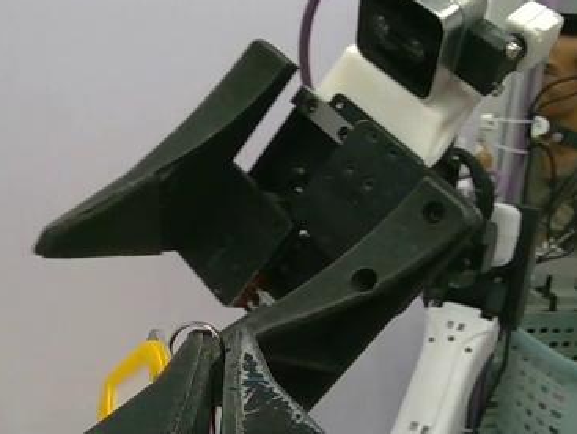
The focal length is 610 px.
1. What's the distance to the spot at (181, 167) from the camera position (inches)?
9.3
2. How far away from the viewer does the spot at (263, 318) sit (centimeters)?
19.6
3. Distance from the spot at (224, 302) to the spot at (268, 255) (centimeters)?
2.9
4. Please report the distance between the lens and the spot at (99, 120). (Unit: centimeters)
65.5
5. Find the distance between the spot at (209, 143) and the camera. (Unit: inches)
9.4
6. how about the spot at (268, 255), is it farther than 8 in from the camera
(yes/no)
yes
